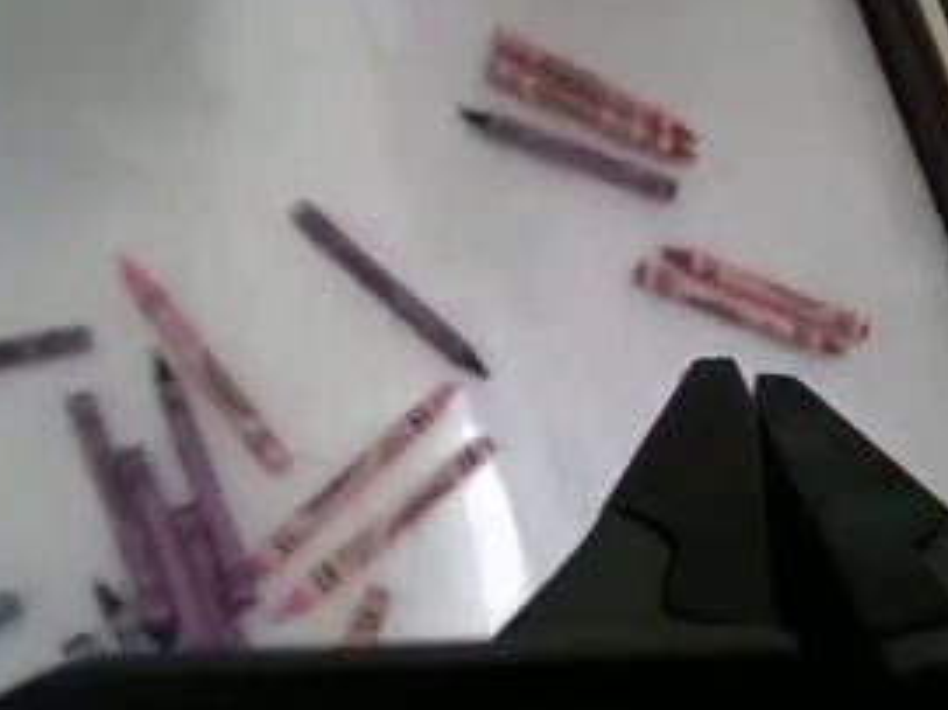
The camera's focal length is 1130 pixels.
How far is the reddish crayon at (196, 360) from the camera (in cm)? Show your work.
Real size ~ 9.9 cm
Edges: (119, 262), (283, 471)
Size in pixels = sqrt((283 - 119)**2 + (471 - 262)**2) = 266 px
Depth = focal length * real size / size in pixels = 1130 * 9.9 / 266 = 42.1 cm
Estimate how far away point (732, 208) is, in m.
0.494
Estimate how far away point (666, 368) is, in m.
0.455
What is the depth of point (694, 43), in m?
0.520
